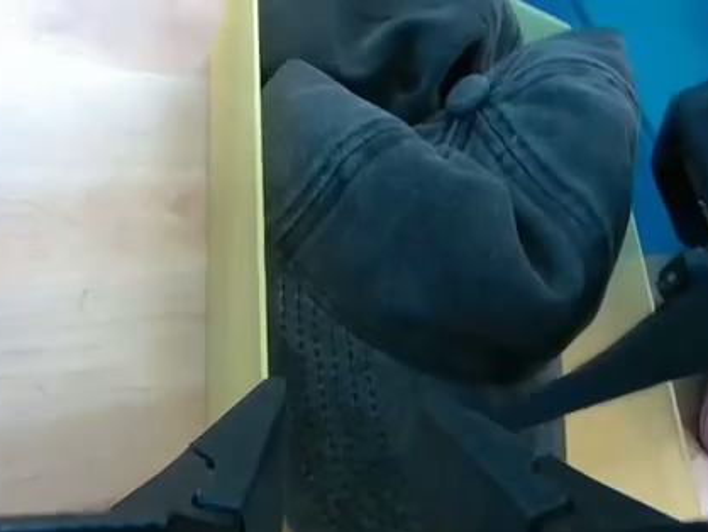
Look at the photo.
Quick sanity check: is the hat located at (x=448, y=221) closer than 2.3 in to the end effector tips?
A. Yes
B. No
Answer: B
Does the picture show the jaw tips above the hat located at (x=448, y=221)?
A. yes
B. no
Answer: B
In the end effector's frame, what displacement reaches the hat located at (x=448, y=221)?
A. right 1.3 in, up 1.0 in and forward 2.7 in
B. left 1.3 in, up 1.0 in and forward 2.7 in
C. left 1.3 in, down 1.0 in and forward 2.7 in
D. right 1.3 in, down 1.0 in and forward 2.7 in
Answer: A
